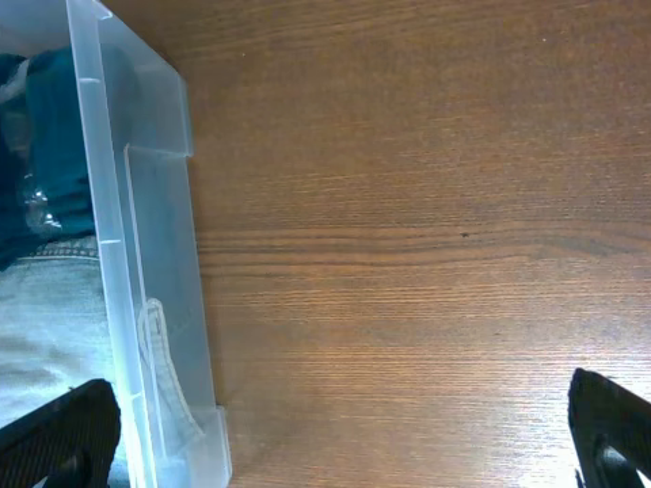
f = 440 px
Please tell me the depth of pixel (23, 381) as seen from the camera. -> Maybe 29.0 centimetres.
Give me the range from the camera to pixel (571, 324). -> Estimated at 31.4 centimetres.
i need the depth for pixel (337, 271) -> 34.1 centimetres, roughly.
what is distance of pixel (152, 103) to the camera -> Maybe 30.6 centimetres.
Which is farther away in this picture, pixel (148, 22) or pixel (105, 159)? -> Pixel (148, 22) is further.
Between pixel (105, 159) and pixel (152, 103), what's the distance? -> Estimated: 9.8 centimetres.
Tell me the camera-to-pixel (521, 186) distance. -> About 31.5 centimetres from the camera.
